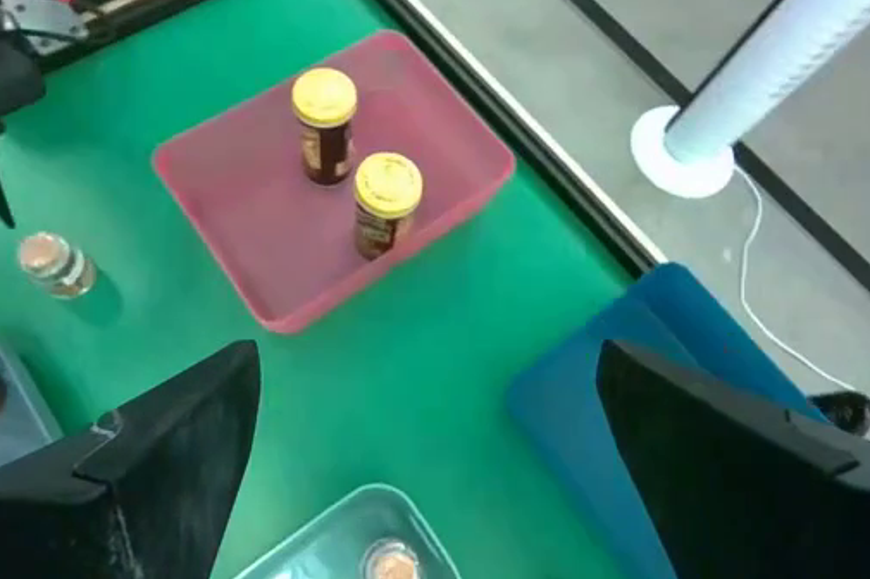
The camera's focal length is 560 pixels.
Prompt: Which half of the picture would contain the part of the pink tray at (255,242), left or right, after a flip that keeps the left and right edges where they are?
Response: left

Prompt: Someone facing the camera is told to glance toward the pink tray at (255,242). With 12 o'clock straight ahead, should they glance nearer 9 o'clock or 3 o'clock?
Response: 3 o'clock

